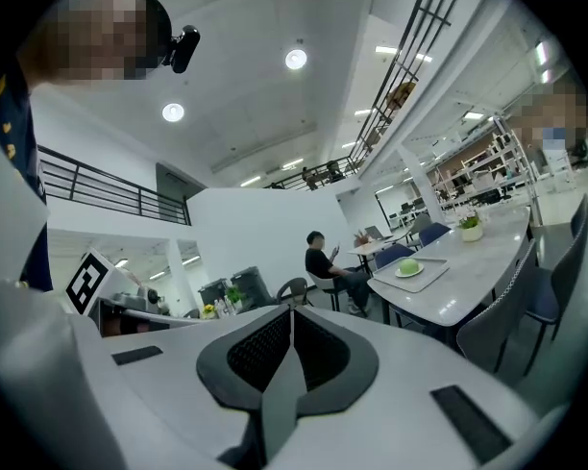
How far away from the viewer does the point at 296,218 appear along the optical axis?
3.360 m

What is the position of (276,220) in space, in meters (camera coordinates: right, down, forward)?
(-0.415, -0.338, 3.368)

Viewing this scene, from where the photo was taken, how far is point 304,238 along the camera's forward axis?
10.772 ft

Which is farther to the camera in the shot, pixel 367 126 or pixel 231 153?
pixel 231 153

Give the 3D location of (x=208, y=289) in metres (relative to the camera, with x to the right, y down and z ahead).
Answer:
(-1.761, 1.139, 2.646)

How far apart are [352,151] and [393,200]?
2652 mm

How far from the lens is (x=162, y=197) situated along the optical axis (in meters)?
2.900

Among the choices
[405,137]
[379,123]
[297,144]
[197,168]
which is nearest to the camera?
[405,137]

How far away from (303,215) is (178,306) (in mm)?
5462

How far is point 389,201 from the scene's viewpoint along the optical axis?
5.361 metres

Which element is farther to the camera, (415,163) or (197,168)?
(197,168)

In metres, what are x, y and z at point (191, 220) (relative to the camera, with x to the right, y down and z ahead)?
(-2.840, -0.406, 3.522)

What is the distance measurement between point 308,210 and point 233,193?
1.974 meters

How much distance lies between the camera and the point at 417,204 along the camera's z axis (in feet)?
14.883

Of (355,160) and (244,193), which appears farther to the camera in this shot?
(355,160)

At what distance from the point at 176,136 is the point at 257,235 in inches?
162.33

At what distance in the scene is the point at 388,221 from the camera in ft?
17.566

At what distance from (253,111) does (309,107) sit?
1.909m

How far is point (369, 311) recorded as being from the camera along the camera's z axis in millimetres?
1583

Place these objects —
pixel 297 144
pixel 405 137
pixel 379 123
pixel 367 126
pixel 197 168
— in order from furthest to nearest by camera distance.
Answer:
1. pixel 297 144
2. pixel 197 168
3. pixel 367 126
4. pixel 379 123
5. pixel 405 137

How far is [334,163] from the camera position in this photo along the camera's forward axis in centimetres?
510.8

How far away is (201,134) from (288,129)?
10.064ft

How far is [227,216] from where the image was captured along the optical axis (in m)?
3.447
